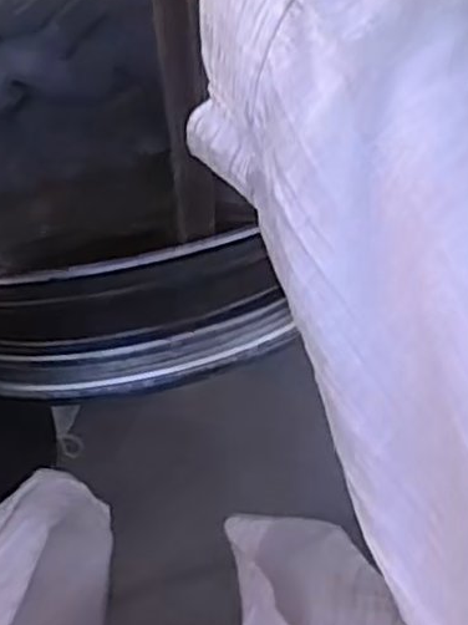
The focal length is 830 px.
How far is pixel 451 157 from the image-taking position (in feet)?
0.649

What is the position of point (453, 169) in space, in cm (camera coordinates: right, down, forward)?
(5.3, -3.5, 19.7)

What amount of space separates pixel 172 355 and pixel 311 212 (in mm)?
231

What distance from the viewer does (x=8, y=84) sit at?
0.327 meters

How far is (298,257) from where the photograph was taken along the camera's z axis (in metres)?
0.207

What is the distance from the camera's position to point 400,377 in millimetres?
209

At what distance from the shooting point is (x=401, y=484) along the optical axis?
0.213m

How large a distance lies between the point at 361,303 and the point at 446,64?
0.066 meters

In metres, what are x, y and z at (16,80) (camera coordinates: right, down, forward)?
(-0.084, -0.091, 0.326)

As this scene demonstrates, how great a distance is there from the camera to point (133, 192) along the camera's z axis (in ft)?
1.187

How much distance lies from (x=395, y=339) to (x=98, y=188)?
0.190 metres

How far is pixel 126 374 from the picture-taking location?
42.4 centimetres

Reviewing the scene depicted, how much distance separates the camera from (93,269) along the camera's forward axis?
1.305 feet

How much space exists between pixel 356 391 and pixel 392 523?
3.6 centimetres

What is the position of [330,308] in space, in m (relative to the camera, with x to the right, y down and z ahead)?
(0.024, -0.001, 0.206)

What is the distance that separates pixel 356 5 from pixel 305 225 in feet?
0.192

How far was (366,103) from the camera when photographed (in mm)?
208
